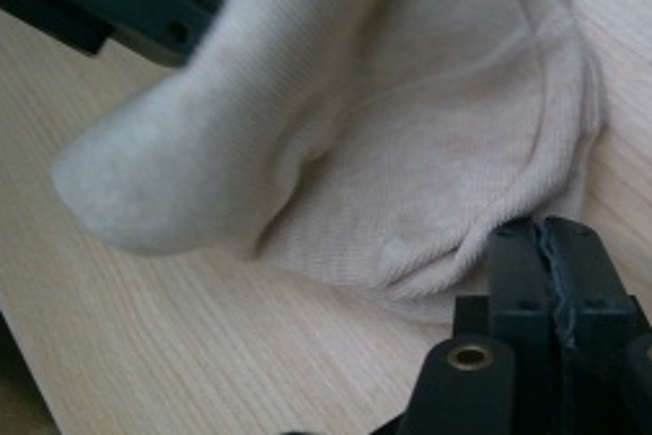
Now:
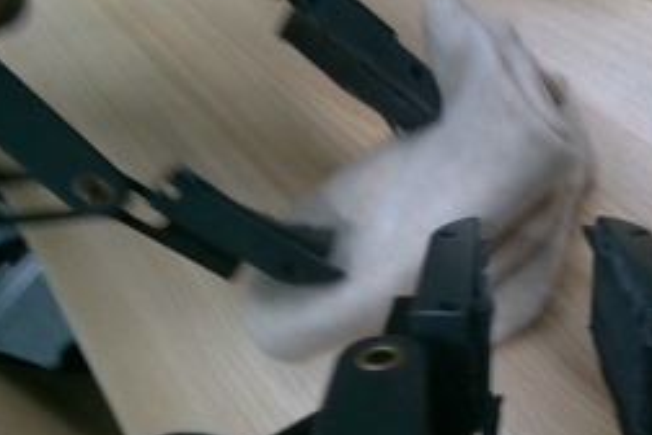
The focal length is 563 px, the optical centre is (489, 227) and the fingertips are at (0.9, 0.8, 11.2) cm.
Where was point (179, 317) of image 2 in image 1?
[105, 256]
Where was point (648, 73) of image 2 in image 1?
out of view
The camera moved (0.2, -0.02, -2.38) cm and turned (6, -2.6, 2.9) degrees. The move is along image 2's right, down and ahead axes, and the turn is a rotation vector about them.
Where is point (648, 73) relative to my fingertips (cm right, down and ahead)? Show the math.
Same point in image 1: out of view, so can't triangulate
Depth: about 14.9 cm
Right of the camera = (x - centre x) * depth / focal length = (648 - 489) * 14.9 / 563 = 4.2 cm
Down from the camera = (y - centre y) * depth / focal length = (73 - 227) * 14.9 / 563 = -4.1 cm
From the fingertips = (right, down, depth) - fingertips = (4.2, -4.1, 14.9) - (0.9, 0.8, 11.2) = (3.3, -4.9, 3.7) cm
Between the fingers? no
